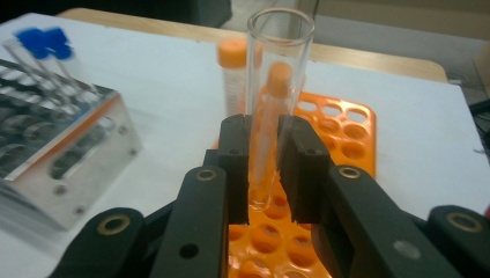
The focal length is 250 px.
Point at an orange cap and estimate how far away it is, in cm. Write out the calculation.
Pixel: (231, 46)
Edge pixels: (232, 38), (232, 67)
Apparent size = 67 - 38 = 29 px
Actual size ≈ 1.8 cm
Depth = focal length · actual size / apparent size = 250 · 1.8 / 29 = 15.5 cm
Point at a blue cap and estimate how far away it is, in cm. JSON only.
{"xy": [31, 37], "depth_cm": 18.3}
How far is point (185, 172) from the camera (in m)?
0.248
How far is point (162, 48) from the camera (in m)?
0.423
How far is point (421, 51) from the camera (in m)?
1.751
